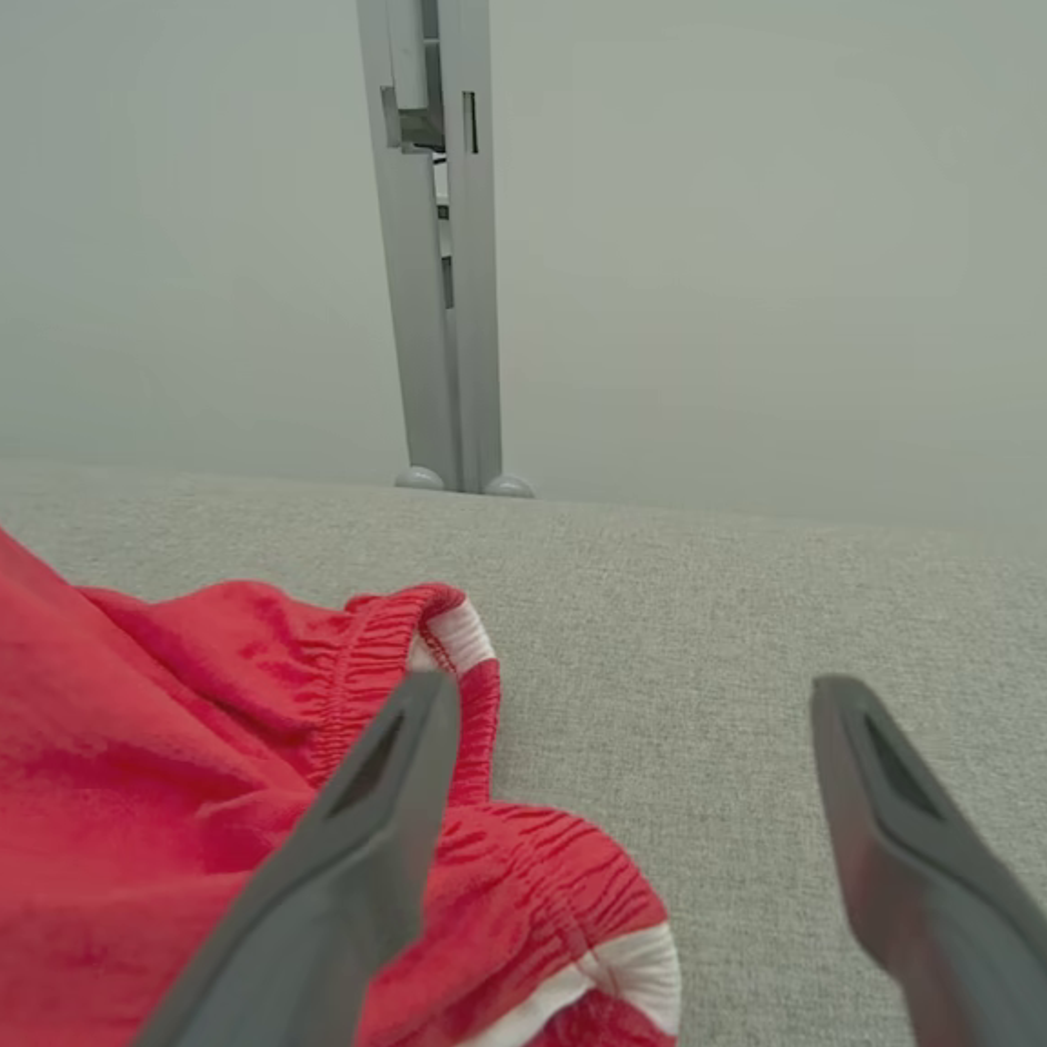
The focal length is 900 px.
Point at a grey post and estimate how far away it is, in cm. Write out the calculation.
Position in the image: (420, 233)
Opposite edges: (383, 235), (494, 231)
Apparent span = √((494 − 383)² + (235 − 231)²) = 111 px
Actual span ≈ 7.6 cm
Depth = focal length × actual span / apparent span = 900 × 7.6 / 111 = 61.6 cm
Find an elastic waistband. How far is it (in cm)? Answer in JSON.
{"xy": [566, 993], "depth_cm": 15.3}
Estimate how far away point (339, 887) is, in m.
0.07
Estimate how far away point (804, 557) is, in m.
0.36
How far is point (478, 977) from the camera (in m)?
0.15
